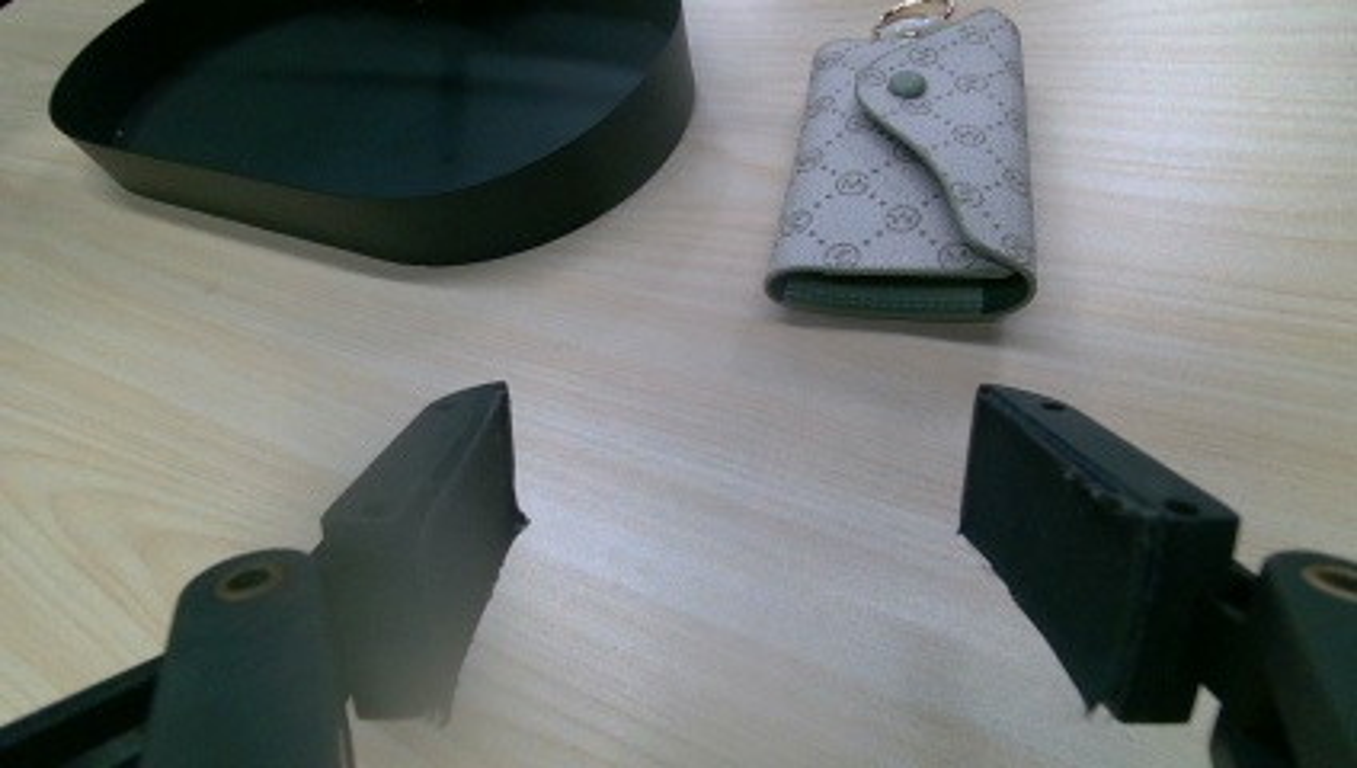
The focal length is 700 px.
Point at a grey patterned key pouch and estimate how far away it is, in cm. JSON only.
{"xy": [907, 244], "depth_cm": 17.2}
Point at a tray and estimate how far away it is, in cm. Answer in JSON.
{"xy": [411, 132], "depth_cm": 27.6}
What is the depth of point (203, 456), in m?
0.202
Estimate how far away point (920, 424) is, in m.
0.166
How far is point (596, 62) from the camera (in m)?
0.277
